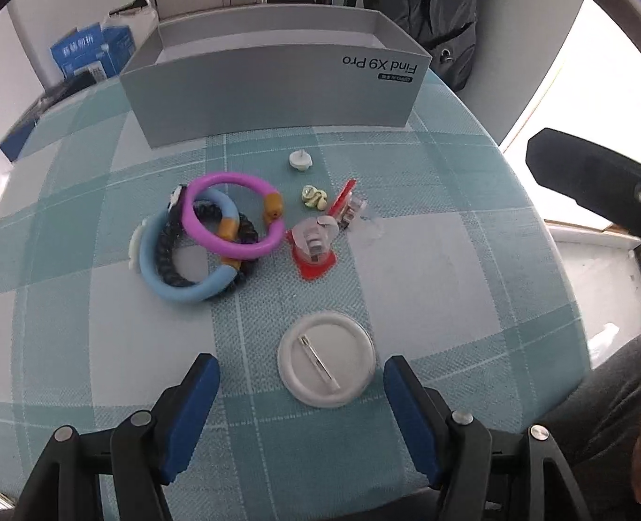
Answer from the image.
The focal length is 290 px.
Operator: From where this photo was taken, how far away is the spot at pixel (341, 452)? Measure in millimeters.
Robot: about 103 millimeters
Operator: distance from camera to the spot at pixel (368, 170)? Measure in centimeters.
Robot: about 16.8 centimeters
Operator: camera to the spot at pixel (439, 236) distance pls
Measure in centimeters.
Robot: about 15.4 centimeters
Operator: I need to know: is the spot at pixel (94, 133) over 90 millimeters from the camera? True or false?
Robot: true
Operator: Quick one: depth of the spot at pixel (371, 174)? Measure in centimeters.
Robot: about 16.7 centimeters
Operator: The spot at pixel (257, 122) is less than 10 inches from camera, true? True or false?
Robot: true
